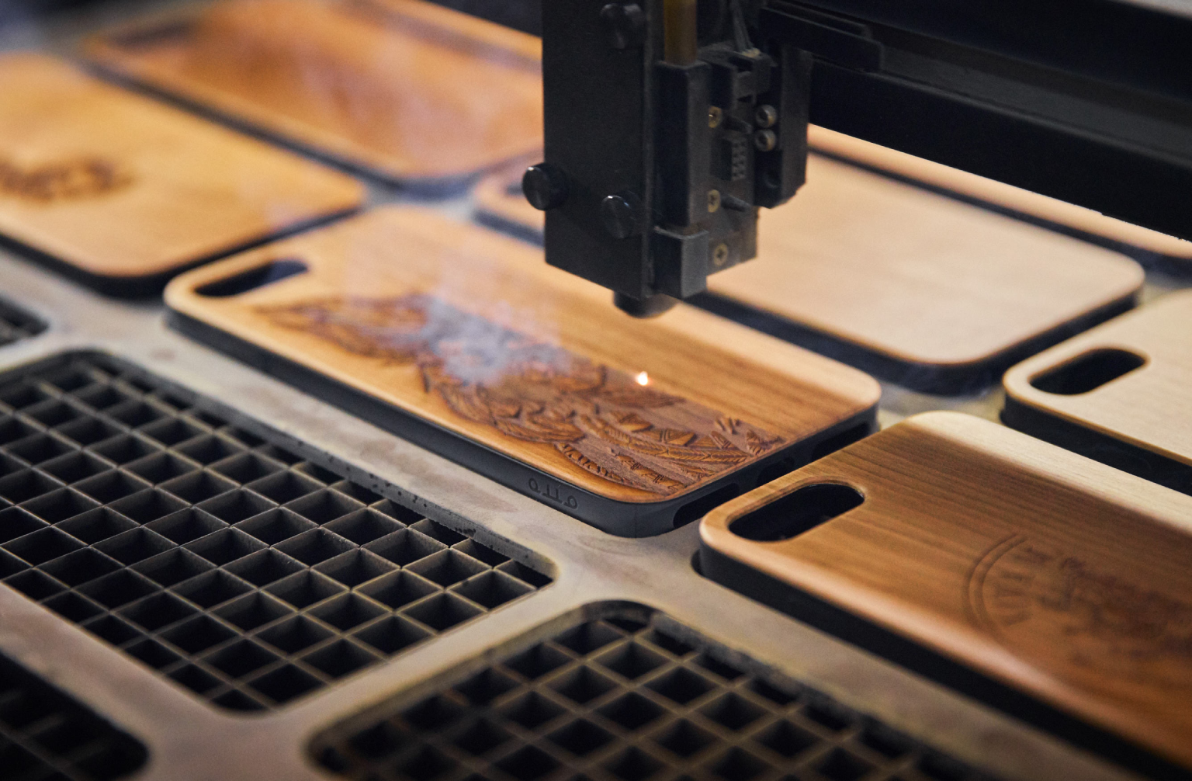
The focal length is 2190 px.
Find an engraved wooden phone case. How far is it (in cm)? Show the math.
Pixel: (528, 365)
Endpoints: (180, 279), (867, 432)
Span in the image = sqrt((867 - 180)^2 + (432 - 279)^2) = 704 px
Physical span ≈ 14.6 cm
Depth = focal length * physical span / span in the image = 2190 * 14.6 / 704 = 45.4 cm
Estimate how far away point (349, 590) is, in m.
0.397
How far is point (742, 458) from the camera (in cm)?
42.3
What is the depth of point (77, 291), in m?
0.504
